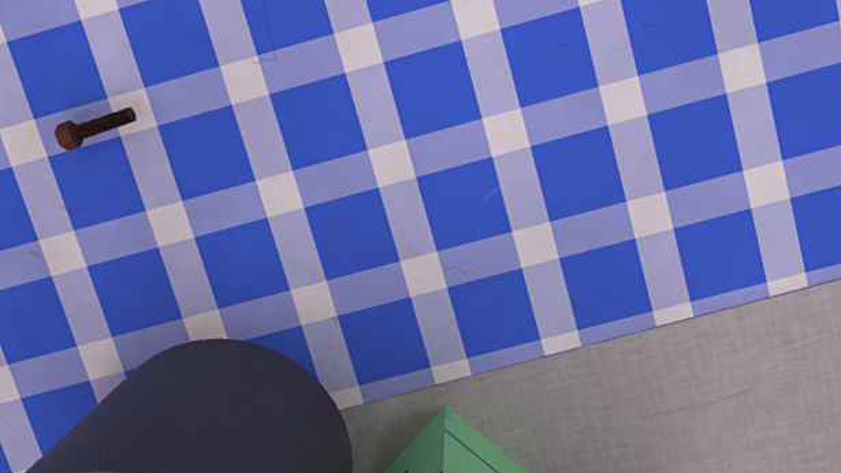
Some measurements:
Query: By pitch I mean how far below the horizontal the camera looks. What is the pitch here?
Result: 78 degrees
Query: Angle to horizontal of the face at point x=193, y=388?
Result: 90 degrees
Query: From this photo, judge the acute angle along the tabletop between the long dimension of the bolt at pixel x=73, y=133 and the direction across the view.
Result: 19 degrees
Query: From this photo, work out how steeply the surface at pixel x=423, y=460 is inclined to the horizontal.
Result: 90 degrees
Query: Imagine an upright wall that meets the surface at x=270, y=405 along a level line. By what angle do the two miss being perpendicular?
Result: 90 degrees
